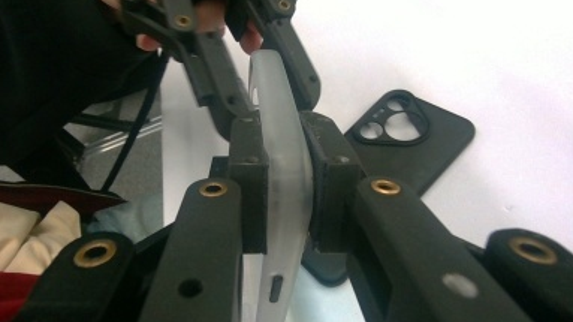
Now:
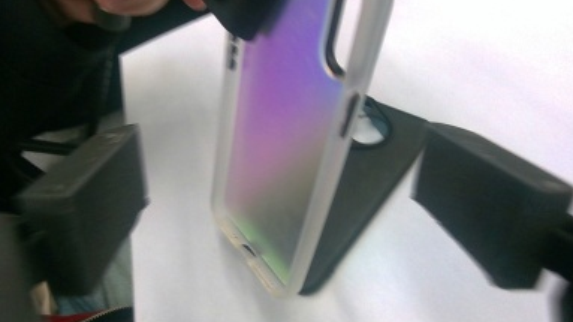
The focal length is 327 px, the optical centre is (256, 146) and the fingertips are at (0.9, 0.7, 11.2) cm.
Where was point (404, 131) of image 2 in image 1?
[443, 129]
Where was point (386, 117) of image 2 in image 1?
[425, 115]
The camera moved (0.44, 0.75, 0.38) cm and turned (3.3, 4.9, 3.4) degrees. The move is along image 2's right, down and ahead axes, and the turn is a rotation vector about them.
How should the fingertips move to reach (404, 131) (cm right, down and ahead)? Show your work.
Match in image 1: (443, 129)
Lens distortion: small
Corrected for the turn = (443, 129) rotated by (-3.3, -4.9, -3.4) degrees = (406, 138)
Shift in y = 138 - 131 = 7 px, too small to triangulate
Depth ≈ 25.0 cm
Right of the camera = (x - centre x) * depth / focal length = (404 - 256) * 25.0 / 327 = 11.3 cm
Down from the camera = (y - centre y) * depth / focal length = (131 - 146) * 25.0 / 327 = -1.1 cm
Offset = (right, down, depth) - fingertips = (11.3, -1.1, 25.0) - (0.9, 0.7, 11.2) = (10.4, -1.8, 13.8) cm
Between the fingers? no
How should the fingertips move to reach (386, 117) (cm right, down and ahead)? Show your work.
Match in image 1: (425, 115)
Lens distortion: small
Corrected for the turn = (425, 115) rotated by (-3.3, -4.9, -3.4) degrees = (389, 126)
Shift in y = 126 - 117 = 9 px, too small to triangulate
Depth ≈ 26.3 cm
Right of the camera = (x - centre x) * depth / focal length = (386 - 256) * 26.3 / 327 = 10.5 cm
Down from the camera = (y - centre y) * depth / focal length = (117 - 146) * 26.3 / 327 = -2.3 cm
Offset = (right, down, depth) - fingertips = (10.5, -2.3, 26.3) - (0.9, 0.7, 11.2) = (9.6, -3.0, 15.1) cm
Between the fingers? no
